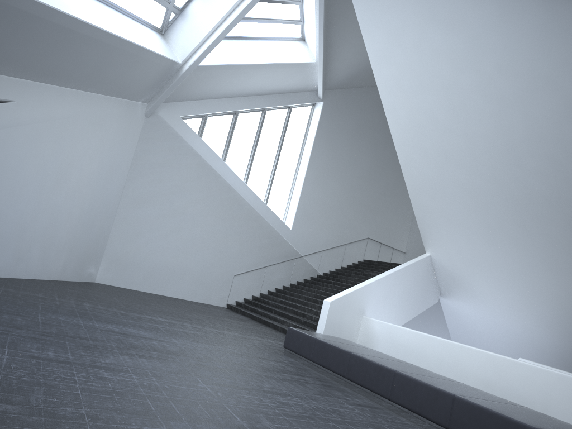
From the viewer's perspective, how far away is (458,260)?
16.1 m

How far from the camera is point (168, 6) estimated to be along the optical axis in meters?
13.4

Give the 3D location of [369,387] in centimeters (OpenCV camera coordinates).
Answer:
(130, 269, 770)

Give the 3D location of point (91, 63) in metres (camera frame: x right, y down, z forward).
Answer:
(-4.55, -3.53, 11.62)

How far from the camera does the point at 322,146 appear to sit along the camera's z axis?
22.0 m

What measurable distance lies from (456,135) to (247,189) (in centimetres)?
913

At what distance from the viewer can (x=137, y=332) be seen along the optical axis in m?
8.40

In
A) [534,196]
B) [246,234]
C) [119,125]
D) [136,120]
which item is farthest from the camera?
[246,234]

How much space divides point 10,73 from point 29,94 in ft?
2.33

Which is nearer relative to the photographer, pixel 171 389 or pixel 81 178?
pixel 171 389

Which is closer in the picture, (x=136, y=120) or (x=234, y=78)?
(x=136, y=120)

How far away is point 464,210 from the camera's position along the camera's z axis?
46.0 feet

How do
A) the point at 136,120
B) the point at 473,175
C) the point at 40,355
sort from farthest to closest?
the point at 136,120 > the point at 473,175 > the point at 40,355

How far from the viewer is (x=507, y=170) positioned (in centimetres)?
1142

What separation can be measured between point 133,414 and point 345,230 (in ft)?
64.4

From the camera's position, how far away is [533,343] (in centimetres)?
1504

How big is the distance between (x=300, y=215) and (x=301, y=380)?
1384 cm

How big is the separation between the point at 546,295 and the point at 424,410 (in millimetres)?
8104

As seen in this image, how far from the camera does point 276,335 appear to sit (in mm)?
13614

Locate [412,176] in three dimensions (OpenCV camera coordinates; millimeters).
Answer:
(3946, -1194, 15451)

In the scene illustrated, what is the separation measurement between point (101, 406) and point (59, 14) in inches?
305

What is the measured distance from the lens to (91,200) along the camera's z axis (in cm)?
1413

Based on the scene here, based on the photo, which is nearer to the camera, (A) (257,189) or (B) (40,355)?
(B) (40,355)
